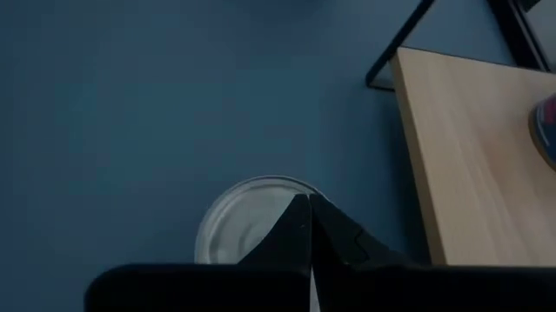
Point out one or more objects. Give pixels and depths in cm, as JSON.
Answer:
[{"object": "silver lid", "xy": [247, 222], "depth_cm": 15.5}]

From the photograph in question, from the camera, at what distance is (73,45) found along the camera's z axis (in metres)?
0.209

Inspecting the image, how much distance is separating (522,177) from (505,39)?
0.231 metres

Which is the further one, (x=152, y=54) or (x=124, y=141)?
(x=152, y=54)

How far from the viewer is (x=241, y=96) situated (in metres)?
0.223

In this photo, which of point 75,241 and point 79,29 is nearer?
point 75,241

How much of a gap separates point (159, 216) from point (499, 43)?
410 millimetres

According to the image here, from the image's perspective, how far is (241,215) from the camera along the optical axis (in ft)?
0.512

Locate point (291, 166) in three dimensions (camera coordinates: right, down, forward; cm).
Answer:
(1.0, 0.8, 20.8)

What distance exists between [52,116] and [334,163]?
196 millimetres

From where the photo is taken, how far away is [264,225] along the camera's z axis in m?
0.157

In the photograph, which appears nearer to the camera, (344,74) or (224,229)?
(224,229)

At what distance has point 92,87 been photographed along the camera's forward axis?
0.199m

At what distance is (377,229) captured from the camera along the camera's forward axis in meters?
0.203

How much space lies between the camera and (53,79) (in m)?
0.194

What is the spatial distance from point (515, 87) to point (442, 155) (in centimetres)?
11.8

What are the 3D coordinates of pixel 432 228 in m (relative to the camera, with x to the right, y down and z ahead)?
(0.093, 0.044, 0.169)

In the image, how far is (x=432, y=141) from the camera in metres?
0.192
